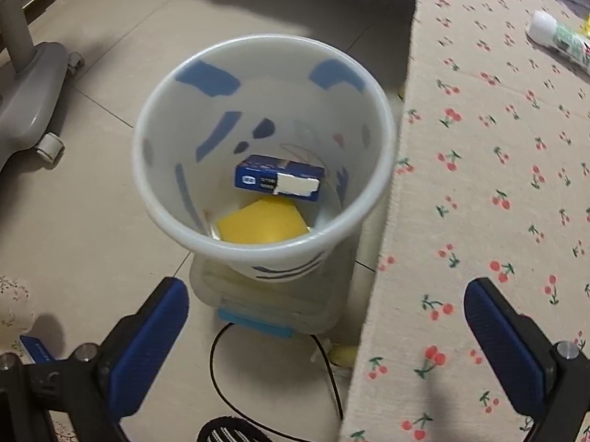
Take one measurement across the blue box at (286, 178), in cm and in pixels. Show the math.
True size ≈ 8.9 cm
Endpoints: (235, 169), (320, 184)
Size in pixels = sqrt((320 - 235)^2 + (184 - 169)^2) = 86 px
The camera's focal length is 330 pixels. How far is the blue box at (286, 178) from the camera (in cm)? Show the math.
Distance = focal length * true size / size in pixels = 330 * 8.9 / 86 = 34.2 cm
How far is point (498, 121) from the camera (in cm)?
21.7
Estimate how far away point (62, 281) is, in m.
0.437
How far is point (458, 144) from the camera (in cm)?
20.5
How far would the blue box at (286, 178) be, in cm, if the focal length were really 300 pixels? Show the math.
Distance = focal length * true size / size in pixels = 300 * 8.9 / 86 = 31.0 cm
